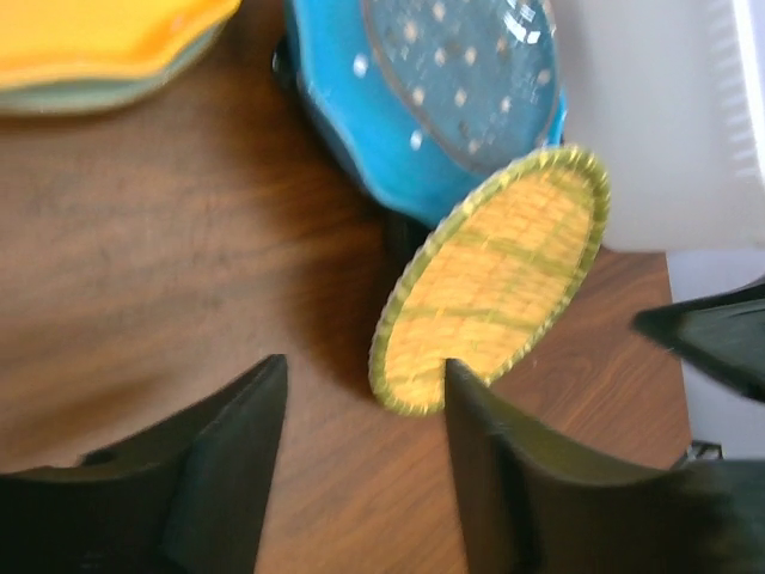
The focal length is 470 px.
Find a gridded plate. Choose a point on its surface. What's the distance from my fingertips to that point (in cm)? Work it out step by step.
Where the fingertips would meet: pixel (364, 368), depth ≈ 14.8 cm
Gridded plate: pixel (493, 278), depth ≈ 27.7 cm
Ahead = object depth - fingertip depth = 27.7 - 14.8 = 12.9 cm
Right of the fingertips ≈ 6.9 cm
Down from the fingertips ≈ -3.2 cm
Total distance = sqrt(ahead^2 + right^2 + down^2) = sqrt(12.9^2 + 6.9^2 + (-3.2)^2) = 15.0 cm
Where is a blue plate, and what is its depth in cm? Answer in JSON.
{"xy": [380, 144], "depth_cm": 22.2}
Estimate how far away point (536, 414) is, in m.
0.377
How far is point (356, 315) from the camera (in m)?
0.274
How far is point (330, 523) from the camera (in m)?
0.258
